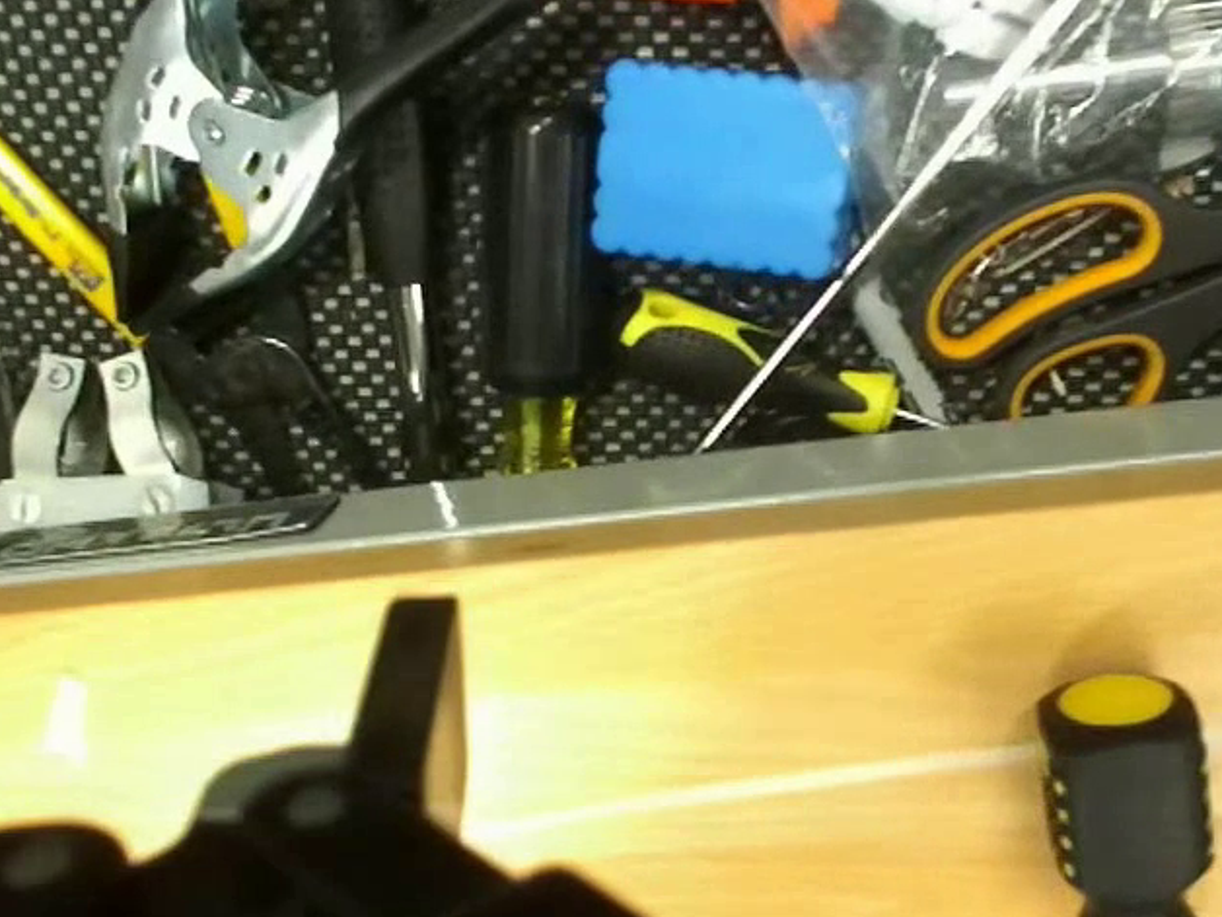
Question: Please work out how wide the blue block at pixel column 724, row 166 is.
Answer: 0.064 metres

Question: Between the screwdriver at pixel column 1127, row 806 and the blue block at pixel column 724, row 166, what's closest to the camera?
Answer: the screwdriver

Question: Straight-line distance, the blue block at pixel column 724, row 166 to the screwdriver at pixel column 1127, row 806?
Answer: 0.190 metres

